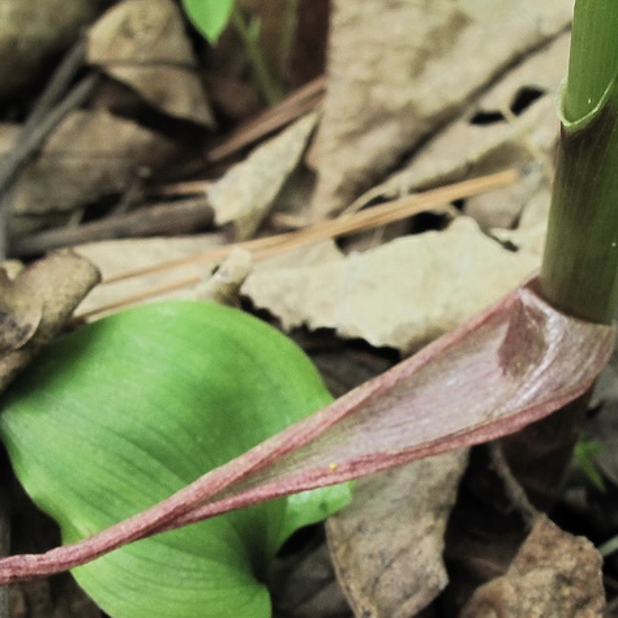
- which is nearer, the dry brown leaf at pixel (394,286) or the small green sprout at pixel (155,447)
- That would be the small green sprout.
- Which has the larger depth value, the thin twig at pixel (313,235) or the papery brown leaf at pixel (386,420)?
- The thin twig, I'd say.
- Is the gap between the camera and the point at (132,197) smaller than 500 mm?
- yes
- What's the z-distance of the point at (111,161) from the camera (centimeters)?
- 23 cm from the camera.
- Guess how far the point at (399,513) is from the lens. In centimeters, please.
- Estimated at 16 cm.
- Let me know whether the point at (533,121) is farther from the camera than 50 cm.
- no
